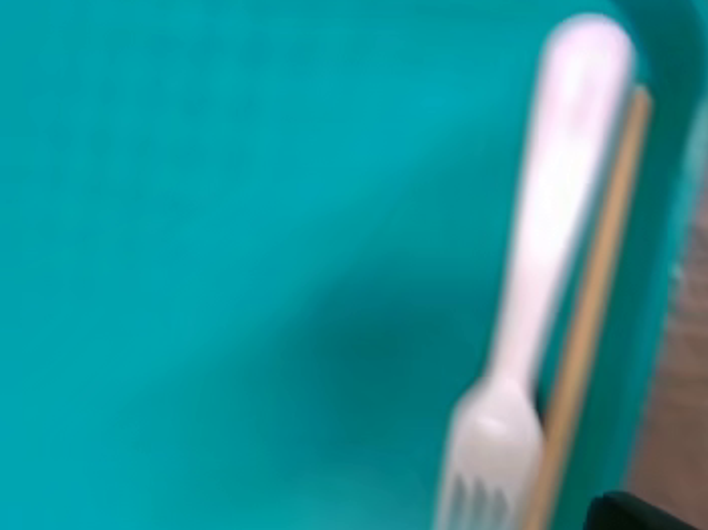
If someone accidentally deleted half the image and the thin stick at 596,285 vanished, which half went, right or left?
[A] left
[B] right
[B] right
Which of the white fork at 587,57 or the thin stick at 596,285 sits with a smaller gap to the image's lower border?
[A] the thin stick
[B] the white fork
[A] the thin stick
